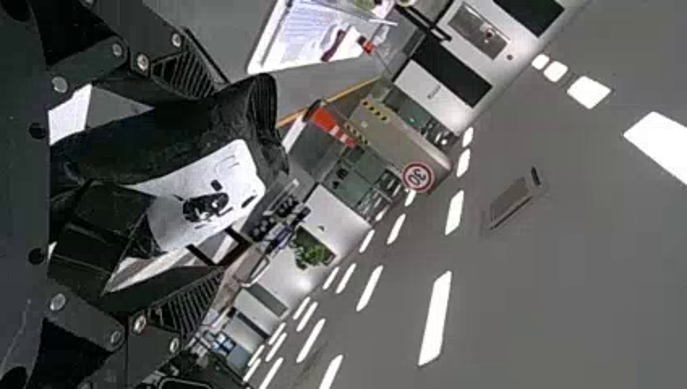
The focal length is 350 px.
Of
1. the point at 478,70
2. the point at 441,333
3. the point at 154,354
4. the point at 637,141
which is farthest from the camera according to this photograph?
the point at 478,70

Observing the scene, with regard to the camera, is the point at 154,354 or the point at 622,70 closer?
the point at 154,354

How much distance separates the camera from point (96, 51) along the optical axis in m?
0.11

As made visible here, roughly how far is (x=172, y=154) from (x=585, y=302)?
262.2 cm

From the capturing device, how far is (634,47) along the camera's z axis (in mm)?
4236

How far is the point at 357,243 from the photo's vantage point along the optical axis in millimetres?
9380

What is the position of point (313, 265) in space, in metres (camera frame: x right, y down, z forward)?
(-0.792, 1.870, 9.132)

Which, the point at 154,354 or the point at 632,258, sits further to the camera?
the point at 632,258

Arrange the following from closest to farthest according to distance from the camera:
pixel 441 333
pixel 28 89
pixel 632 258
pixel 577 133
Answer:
pixel 28 89
pixel 632 258
pixel 441 333
pixel 577 133

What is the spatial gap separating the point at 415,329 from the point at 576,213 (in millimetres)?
1999

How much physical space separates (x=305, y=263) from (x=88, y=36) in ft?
29.91

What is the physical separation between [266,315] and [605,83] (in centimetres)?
827.3

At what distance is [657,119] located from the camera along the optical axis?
2.80 m

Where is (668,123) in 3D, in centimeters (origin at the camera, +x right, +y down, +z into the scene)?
(246.0, -52.6, 263.6)

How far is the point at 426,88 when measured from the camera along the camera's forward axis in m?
8.99

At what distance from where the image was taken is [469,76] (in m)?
8.63

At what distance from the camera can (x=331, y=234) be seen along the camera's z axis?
9242 millimetres

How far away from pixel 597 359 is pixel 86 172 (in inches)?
94.35

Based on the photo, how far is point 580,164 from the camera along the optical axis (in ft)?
10.94

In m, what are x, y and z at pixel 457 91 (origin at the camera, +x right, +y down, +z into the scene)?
(2.859, -2.559, 8.794)

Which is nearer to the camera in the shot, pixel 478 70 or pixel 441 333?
pixel 441 333

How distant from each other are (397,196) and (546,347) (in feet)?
23.92

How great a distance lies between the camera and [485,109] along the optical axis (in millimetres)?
8850
